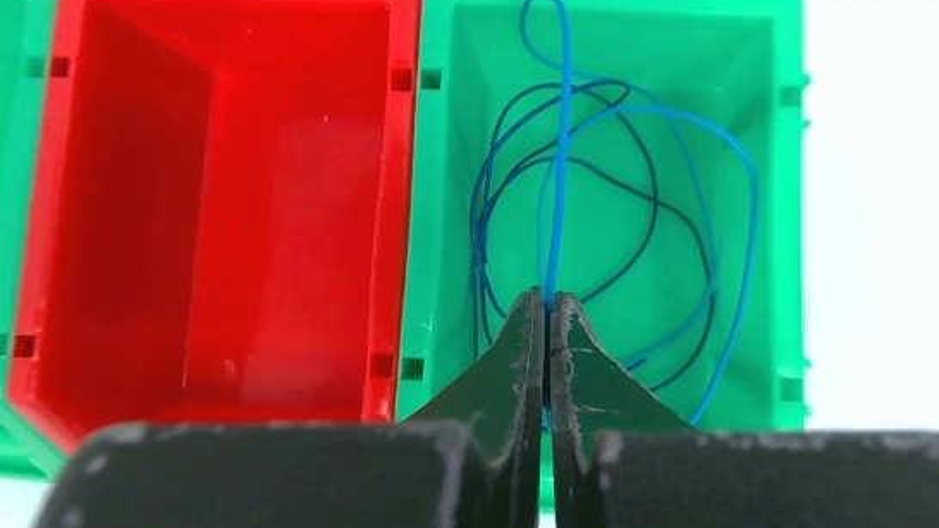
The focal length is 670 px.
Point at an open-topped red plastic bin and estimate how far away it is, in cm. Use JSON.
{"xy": [215, 269], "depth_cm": 28.5}
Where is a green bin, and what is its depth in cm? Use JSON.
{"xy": [716, 50], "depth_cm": 23.2}
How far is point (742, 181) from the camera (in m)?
0.246
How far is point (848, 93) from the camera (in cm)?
28.7
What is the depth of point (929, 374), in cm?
27.3
